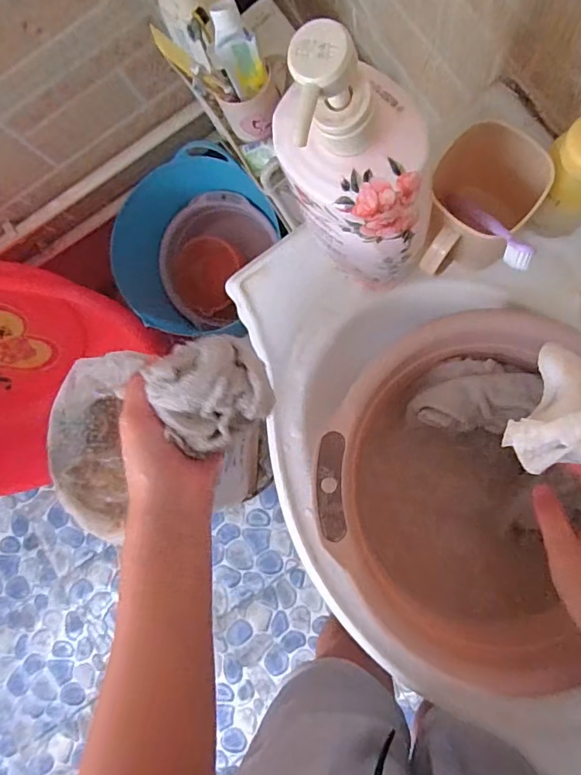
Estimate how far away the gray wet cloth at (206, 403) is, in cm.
34.6
